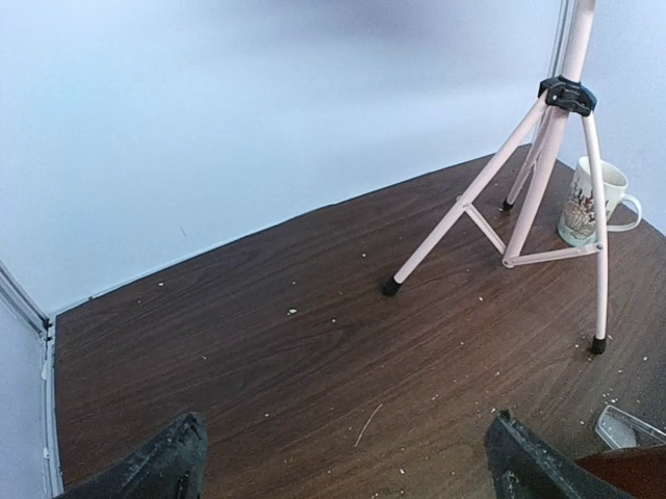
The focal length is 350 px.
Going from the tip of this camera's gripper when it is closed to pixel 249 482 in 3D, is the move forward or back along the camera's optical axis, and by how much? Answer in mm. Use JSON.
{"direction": "forward", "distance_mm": 197}

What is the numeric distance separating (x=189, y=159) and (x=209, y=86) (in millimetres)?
105

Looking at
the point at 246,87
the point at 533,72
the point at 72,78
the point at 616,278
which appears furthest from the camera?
the point at 533,72

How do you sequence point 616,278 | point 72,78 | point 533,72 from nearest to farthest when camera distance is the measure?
1. point 72,78
2. point 616,278
3. point 533,72

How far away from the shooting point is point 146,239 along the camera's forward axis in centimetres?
47.5

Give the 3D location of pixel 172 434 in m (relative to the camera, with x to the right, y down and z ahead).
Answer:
(-0.045, 0.046, 0.078)

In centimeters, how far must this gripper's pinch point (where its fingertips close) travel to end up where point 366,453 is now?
26.3

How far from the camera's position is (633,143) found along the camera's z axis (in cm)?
58.4

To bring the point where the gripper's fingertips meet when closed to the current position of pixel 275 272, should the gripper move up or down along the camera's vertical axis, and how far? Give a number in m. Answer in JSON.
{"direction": "up", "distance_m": 0.033}

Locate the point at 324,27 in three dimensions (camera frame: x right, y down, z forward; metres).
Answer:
(-0.026, -0.324, 0.415)

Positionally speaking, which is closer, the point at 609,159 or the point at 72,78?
the point at 72,78

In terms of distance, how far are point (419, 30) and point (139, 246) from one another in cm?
56.3

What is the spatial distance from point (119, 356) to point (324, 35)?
0.521 metres

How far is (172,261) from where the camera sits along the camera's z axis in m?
0.517

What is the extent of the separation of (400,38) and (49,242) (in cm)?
61.9

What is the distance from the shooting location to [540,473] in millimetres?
60

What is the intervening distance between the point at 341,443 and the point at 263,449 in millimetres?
81

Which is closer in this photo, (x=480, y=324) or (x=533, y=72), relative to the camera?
(x=480, y=324)

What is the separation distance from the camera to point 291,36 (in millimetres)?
404

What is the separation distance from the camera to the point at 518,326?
413 mm

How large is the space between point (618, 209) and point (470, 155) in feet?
1.193

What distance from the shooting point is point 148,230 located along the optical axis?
1.535 ft

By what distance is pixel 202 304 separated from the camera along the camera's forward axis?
0.454 m

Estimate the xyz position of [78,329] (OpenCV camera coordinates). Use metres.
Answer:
(-0.399, 0.105, 0.418)

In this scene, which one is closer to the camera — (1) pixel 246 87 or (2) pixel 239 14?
(2) pixel 239 14

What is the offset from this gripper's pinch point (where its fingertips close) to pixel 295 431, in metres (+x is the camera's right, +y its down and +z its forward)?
(-0.051, 0.127, 0.238)

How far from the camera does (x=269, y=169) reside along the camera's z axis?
0.517 m
